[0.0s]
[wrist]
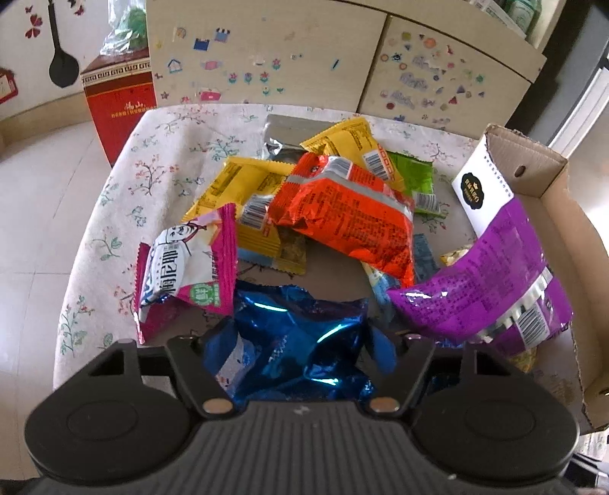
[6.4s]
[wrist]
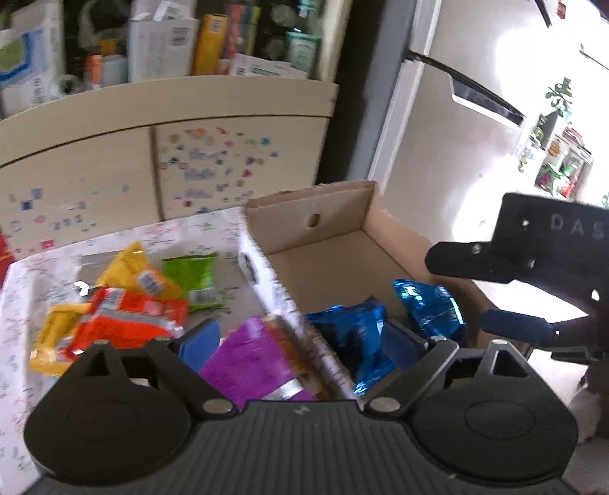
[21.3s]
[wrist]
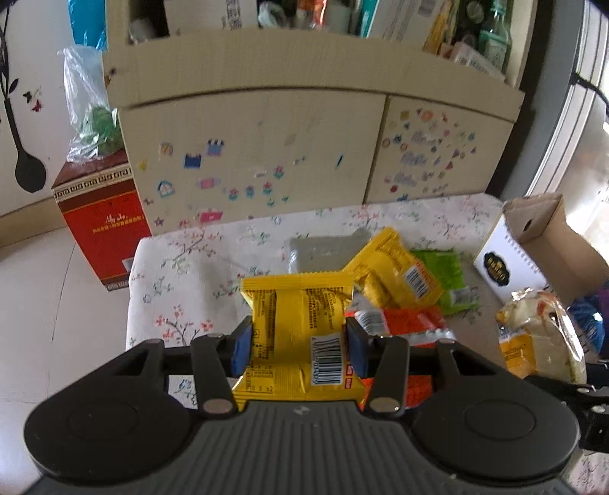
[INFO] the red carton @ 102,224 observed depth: 42.3 centimetres
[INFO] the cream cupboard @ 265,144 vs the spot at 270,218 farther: the spot at 270,218
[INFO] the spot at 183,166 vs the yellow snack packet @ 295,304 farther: the spot at 183,166
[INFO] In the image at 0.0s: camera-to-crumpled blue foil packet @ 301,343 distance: 11.5 centimetres
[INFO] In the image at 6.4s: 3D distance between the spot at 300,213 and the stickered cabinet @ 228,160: 14.0 centimetres
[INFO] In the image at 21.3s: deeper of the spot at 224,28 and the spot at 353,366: the spot at 224,28
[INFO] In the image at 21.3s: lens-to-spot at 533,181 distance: 36.8 centimetres
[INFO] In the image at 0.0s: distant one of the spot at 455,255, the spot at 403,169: the spot at 403,169
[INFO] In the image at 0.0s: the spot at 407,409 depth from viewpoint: 5.9 centimetres
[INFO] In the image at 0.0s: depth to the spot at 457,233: 23.7 centimetres
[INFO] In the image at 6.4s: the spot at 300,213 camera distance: 31.9 centimetres
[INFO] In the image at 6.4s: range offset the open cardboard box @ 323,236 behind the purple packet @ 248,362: 19.9 centimetres
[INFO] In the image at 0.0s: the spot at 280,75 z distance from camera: 27.7 centimetres
